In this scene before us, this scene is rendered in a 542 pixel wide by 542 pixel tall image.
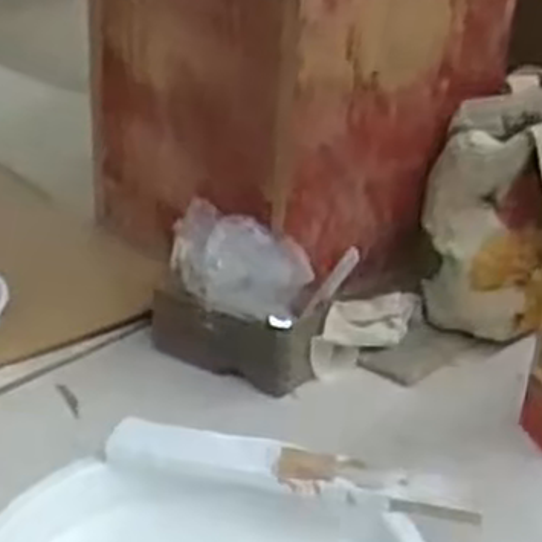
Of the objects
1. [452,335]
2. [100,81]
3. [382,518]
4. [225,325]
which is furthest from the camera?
[100,81]

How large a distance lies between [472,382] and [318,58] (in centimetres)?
26.3

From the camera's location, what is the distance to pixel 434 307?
90.8cm

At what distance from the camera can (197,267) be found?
0.824 m

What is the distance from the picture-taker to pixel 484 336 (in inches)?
34.71

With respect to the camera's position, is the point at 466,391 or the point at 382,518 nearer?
the point at 382,518

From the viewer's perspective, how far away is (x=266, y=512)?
59.9 cm

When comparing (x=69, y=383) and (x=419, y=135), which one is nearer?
(x=69, y=383)

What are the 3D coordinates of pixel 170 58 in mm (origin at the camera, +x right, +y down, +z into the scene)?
(-79, -166, 917)

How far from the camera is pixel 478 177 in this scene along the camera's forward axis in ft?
2.794

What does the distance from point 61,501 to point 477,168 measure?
41.8 centimetres

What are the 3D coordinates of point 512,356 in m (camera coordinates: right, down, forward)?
(0.185, 0.065, 0.865)

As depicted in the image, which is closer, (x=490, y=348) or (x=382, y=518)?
(x=382, y=518)

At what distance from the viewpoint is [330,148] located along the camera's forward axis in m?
0.865

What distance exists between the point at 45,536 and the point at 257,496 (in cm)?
11.1

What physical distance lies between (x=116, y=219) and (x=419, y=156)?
0.910 feet

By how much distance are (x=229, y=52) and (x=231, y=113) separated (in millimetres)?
45

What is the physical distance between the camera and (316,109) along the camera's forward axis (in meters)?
0.840

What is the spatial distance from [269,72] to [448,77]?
17.1cm

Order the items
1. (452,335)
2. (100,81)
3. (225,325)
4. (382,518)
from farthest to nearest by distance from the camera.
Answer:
1. (100,81)
2. (452,335)
3. (225,325)
4. (382,518)

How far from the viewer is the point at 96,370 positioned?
84.1cm

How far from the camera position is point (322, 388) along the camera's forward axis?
84.1 centimetres

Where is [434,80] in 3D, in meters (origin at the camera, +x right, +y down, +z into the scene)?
(0.130, -0.151, 0.915)
